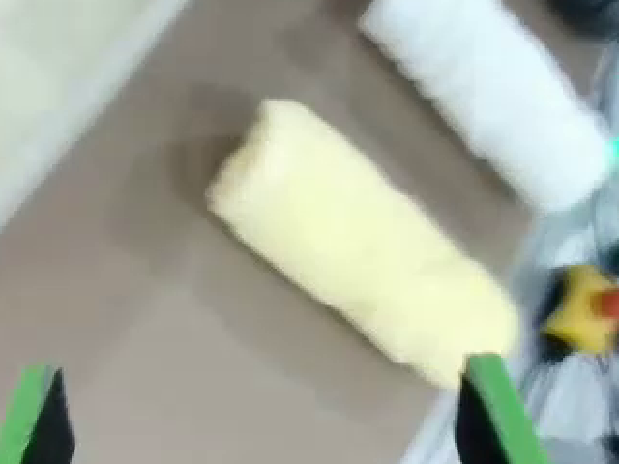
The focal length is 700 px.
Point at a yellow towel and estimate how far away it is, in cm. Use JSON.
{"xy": [298, 192], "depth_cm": 37.1}
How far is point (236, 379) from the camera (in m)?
0.414
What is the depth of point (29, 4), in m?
0.381
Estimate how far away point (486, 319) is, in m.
0.412
